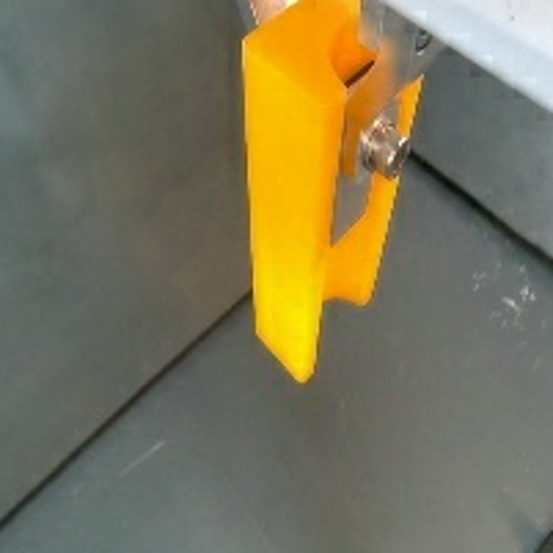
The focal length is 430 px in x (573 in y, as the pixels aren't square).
How far off is the point at (243, 546) from whoever took this picture? -> It's roughly 9.3 inches from the lens.
For my depth test, please say which of the point at (215, 53) and the point at (515, 474) is the farther object. -> The point at (215, 53) is deeper.
Please tell me the depth of the point at (287, 70) as seen from the camera. -> Somewhere near 4.4 inches.
The point at (92, 381) — depth? -> Roughly 10.3 inches.
What is the distance between the camera and the point at (224, 397)? -> That's 11.0 inches.
How far does the camera sit from the point at (20, 334)? -> The camera is 9.6 inches from the point at (20, 334).
